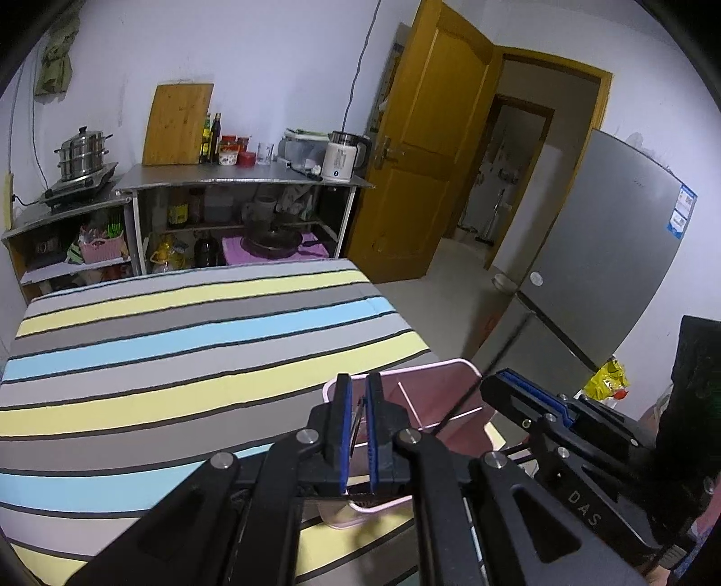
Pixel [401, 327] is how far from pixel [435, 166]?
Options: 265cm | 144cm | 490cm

144cm

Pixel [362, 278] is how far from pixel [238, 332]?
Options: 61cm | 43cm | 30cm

30cm

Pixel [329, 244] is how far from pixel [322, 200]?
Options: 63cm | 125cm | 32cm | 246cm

32cm

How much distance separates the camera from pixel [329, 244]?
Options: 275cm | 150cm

150cm

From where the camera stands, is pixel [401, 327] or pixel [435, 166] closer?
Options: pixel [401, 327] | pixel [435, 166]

pixel [401, 327]

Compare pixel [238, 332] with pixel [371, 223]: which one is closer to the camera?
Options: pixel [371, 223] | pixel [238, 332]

pixel [238, 332]

